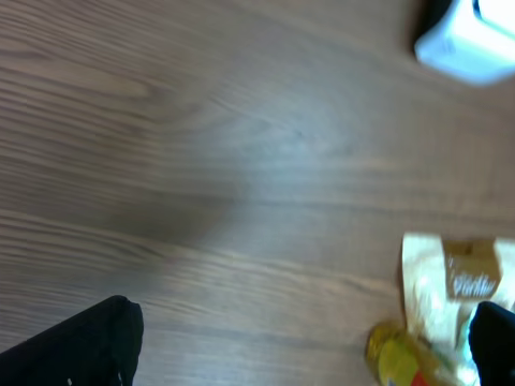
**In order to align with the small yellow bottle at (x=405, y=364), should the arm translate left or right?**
right

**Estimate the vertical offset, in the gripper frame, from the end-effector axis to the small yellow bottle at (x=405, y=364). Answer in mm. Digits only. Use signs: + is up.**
-203

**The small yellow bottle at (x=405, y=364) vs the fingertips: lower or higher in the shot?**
lower

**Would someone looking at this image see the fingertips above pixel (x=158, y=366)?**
yes

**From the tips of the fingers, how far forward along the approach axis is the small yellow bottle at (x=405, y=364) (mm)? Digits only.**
143

